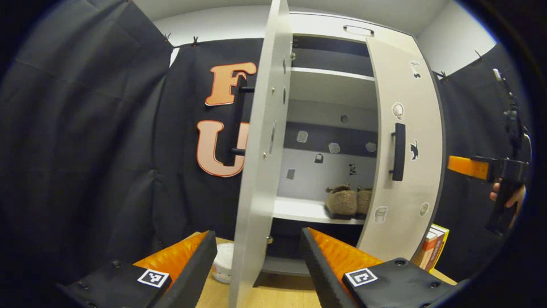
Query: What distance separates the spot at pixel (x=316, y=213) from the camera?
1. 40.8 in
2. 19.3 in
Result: 2.
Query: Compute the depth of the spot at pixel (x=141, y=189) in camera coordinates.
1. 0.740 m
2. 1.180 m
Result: 1.
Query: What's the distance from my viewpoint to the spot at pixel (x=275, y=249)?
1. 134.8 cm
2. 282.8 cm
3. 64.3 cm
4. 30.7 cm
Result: 3.
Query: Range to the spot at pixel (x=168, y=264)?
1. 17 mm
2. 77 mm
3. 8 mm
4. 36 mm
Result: 2.
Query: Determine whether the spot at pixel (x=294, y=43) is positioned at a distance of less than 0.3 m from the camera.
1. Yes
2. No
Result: 2.
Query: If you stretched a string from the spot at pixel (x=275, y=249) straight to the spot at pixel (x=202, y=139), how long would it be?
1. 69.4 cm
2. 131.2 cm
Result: 1.
